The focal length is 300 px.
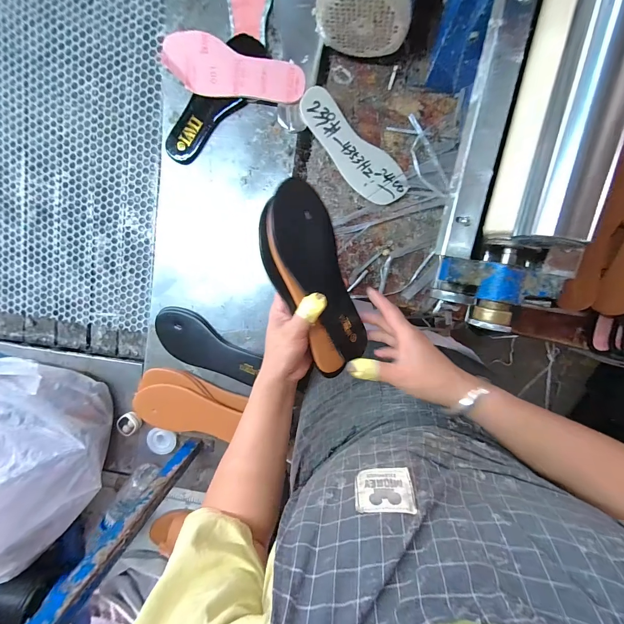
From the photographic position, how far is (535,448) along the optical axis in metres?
0.305

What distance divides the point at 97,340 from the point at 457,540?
69.0 cm

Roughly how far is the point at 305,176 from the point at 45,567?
90.7 centimetres

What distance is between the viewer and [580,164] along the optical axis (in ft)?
0.729

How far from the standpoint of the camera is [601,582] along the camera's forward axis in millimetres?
169

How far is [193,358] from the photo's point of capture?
1.819ft

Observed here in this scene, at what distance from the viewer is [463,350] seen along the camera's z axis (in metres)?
0.830

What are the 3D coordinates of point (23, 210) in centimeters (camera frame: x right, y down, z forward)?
(-57.1, -20.2, 58.9)

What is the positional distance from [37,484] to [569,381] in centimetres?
192.0

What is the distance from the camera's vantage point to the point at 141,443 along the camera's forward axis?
0.614m

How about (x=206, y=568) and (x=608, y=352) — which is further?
(x=608, y=352)

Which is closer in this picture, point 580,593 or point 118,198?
point 580,593

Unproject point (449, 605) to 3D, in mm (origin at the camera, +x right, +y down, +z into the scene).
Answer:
(76, 163, 165)

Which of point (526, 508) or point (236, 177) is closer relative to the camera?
point (526, 508)

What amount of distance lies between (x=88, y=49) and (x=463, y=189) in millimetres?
694

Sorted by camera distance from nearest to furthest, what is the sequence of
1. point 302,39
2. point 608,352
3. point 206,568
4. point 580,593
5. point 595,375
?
point 580,593, point 206,568, point 302,39, point 608,352, point 595,375

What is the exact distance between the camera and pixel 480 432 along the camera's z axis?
0.328 m

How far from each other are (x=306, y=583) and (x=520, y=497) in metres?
0.171

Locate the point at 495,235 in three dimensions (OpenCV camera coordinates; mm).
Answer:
(182, -76, 296)

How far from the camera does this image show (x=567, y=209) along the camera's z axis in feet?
0.750

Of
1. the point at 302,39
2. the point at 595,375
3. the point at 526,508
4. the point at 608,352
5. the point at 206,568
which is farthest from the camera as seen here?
the point at 595,375

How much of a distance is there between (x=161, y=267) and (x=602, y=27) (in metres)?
0.619

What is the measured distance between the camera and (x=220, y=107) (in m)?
0.511
